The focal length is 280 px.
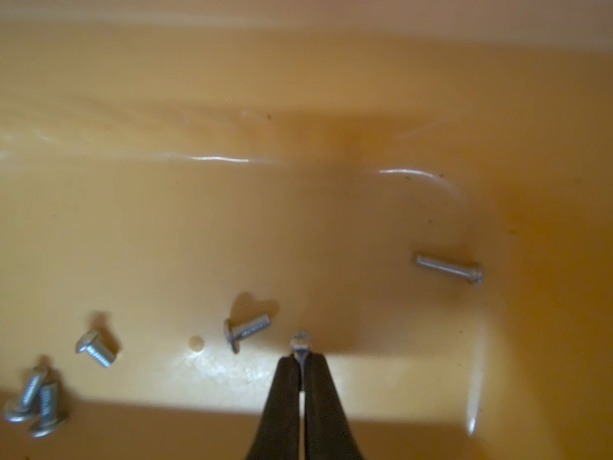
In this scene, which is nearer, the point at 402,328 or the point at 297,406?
the point at 297,406

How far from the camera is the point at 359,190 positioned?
0.317 ft

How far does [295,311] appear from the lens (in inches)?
4.12

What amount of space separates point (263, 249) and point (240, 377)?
0.049m

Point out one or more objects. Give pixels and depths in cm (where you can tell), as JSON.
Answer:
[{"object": "small screw", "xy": [300, 342], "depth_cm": 10.5}, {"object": "storage box", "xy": [286, 105]}]

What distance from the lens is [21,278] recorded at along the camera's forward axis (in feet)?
0.332

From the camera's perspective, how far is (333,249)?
0.330ft

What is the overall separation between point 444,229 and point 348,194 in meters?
0.036

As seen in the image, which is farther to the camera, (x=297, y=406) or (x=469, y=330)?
(x=469, y=330)

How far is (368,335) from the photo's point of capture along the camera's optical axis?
106 mm

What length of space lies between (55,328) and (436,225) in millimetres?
147

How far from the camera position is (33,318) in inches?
4.10

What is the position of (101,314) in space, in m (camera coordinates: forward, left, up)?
(0.104, 0.079, -0.030)

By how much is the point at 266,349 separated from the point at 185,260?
44mm

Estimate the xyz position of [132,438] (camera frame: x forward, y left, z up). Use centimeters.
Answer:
(11.4, 7.2, -8.0)

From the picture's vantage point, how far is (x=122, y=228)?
0.323ft

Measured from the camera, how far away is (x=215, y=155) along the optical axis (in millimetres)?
93
